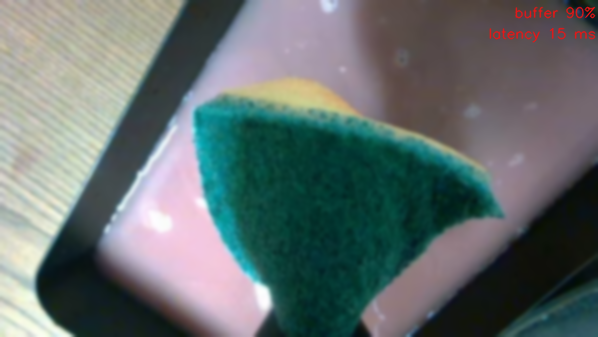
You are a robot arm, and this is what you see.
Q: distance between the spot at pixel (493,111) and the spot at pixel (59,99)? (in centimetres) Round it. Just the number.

22

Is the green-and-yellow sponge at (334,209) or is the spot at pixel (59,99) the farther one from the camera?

spot at pixel (59,99)

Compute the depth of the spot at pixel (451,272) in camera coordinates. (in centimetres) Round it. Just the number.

20

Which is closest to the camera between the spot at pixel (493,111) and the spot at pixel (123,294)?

spot at pixel (493,111)

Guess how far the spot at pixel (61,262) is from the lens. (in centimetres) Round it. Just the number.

20

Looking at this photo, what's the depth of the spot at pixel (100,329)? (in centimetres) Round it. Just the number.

21

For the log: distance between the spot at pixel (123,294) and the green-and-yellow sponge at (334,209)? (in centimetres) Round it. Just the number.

21

